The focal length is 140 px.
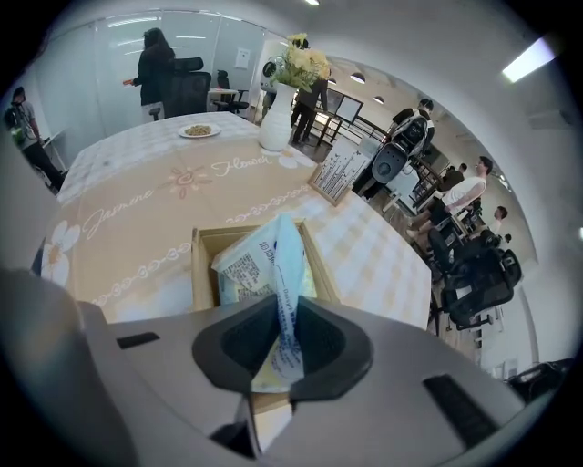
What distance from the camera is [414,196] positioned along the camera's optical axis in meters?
2.67

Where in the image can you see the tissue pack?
[268, 256]

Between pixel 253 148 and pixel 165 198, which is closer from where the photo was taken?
pixel 165 198

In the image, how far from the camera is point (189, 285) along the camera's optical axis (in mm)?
152

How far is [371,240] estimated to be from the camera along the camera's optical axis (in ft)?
1.02

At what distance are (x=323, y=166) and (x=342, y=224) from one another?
0.513 ft

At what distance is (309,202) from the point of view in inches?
12.56

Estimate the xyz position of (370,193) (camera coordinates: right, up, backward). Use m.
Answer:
(1.237, 0.559, -1.872)

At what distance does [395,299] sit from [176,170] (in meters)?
0.57

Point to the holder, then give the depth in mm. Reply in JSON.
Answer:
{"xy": [197, 273], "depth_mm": 92}

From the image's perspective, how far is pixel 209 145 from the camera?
34.9 cm

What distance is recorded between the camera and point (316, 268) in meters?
0.14

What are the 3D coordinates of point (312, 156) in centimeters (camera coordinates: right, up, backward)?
(48.3, 146.9, -251.4)

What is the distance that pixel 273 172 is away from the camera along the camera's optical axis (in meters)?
0.35

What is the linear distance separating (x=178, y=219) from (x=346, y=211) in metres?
0.37

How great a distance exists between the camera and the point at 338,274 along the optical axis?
0.751ft

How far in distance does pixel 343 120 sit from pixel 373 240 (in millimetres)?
2859

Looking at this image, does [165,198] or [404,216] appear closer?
[165,198]

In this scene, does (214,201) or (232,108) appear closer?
(214,201)
